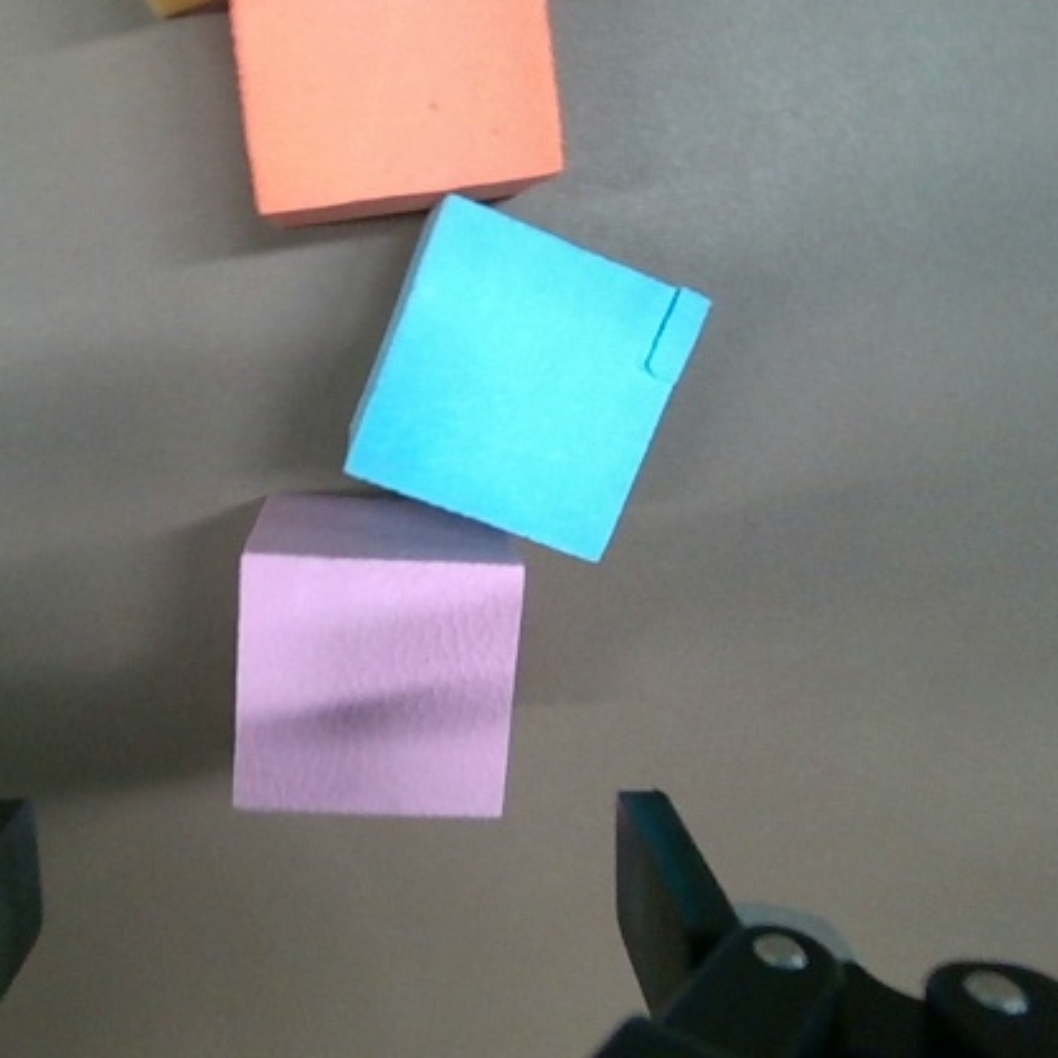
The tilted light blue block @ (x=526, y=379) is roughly 60 mm across.
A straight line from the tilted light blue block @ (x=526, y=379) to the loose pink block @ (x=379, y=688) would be 73 mm long.
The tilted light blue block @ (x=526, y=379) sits 204 mm from the camera.
